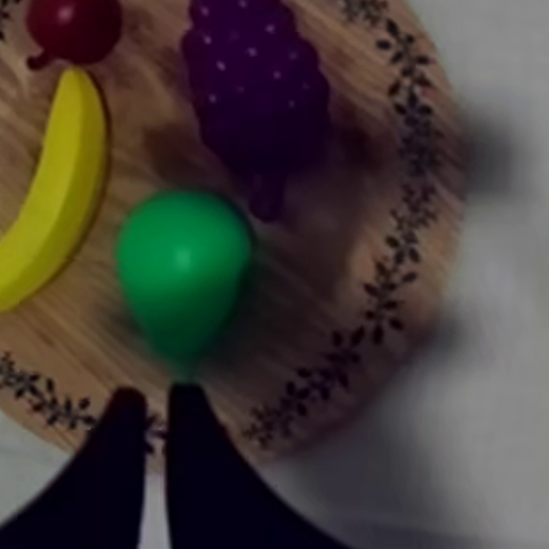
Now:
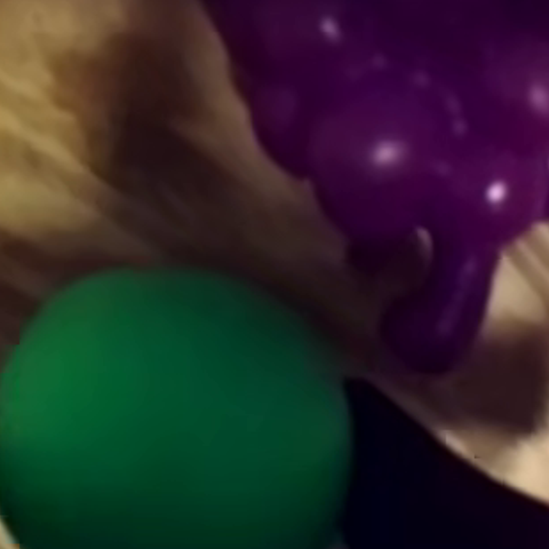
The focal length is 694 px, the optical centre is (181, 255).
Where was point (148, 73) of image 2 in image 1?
[179, 137]
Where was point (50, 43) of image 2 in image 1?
[146, 127]
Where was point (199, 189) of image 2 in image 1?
[196, 179]
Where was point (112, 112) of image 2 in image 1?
[165, 152]
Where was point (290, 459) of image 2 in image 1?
[208, 235]
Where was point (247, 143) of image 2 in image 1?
[213, 161]
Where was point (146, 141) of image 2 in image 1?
[177, 162]
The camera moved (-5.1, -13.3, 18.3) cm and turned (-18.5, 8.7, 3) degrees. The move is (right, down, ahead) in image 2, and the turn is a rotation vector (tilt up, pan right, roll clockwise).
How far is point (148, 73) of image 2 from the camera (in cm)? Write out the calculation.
In image 1: (179, 137)
Lens distortion: small
Corrected for the turn = (179, 137) rotated by (18.5, -8.7, -3) degrees = (52, -117)
Disparity in y = -117 − 73 = -190 px
Pixels from centre = -117 − 255 = -372 px
Depth = (focal length × move down − pixels from centre × move ahead) ÷ disparity = (694 × (-13.3) − (-372) × 18.3) ÷ (-190) = (-9230.2 − (-6807.6)) ÷ (-190) = -2422.6 ÷ (-190) = 12.8 cm
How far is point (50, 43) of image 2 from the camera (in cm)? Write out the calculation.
In image 1: (146, 127)
Lens distortion: too large to triangulate
Estimated depth ≈ 12.7 cm
